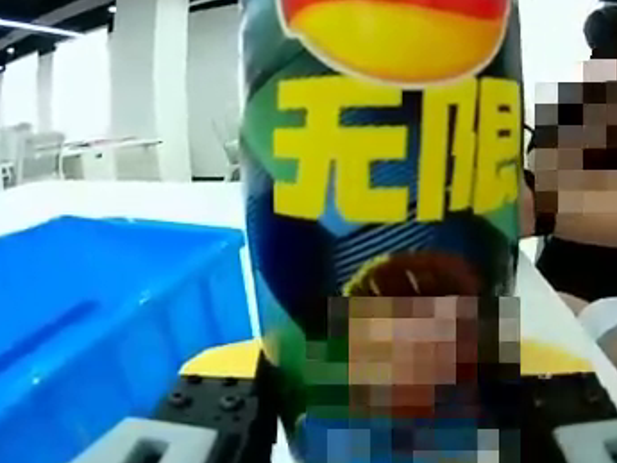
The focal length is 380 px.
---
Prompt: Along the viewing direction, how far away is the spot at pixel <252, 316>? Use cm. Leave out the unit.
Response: 26.2

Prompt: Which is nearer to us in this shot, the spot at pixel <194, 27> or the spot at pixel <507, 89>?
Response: spot at pixel <507, 89>

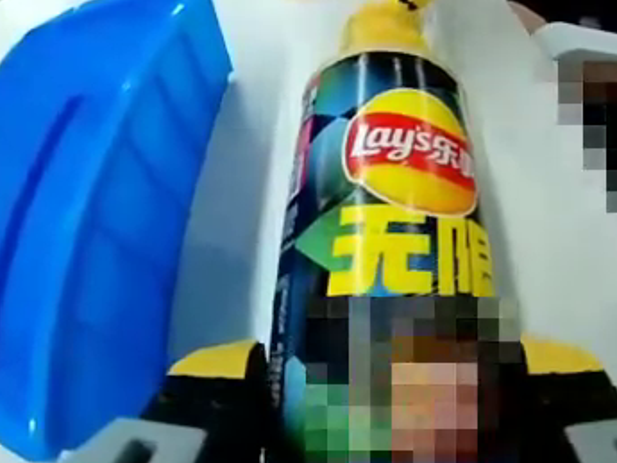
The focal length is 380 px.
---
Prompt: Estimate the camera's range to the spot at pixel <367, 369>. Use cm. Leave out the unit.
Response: 7.6

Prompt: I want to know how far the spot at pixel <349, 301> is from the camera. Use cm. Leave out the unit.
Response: 8.5

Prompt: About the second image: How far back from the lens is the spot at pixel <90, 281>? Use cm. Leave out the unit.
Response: 10.2

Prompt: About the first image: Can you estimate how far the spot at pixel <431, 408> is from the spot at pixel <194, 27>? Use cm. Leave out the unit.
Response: 547.2

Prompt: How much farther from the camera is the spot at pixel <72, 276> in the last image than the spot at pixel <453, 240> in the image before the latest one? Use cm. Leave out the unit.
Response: 3.3

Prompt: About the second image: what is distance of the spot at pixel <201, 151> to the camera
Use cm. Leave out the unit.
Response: 18.9

